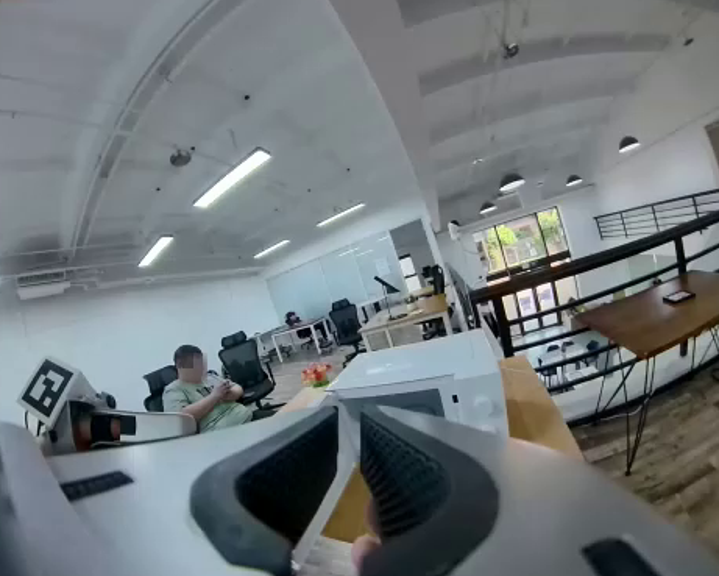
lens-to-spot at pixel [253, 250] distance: 5.87 m
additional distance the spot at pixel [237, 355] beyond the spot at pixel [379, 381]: 2.16 m
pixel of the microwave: [421, 375]
